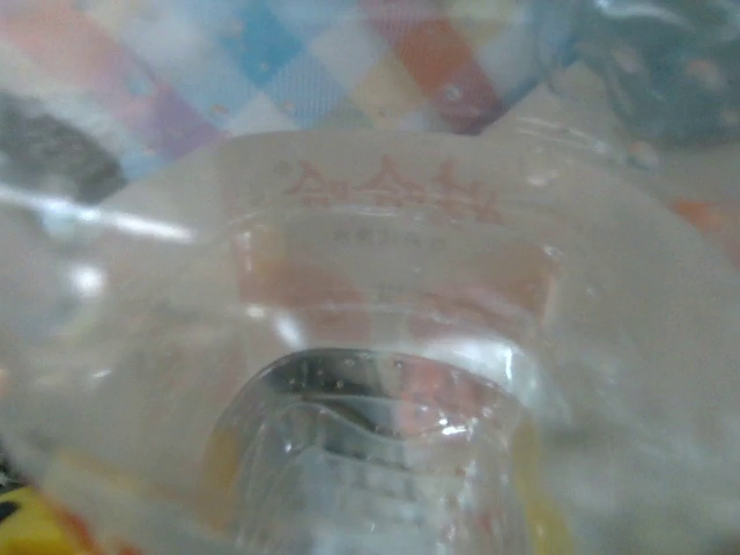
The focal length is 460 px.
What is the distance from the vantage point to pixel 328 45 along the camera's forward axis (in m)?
0.60
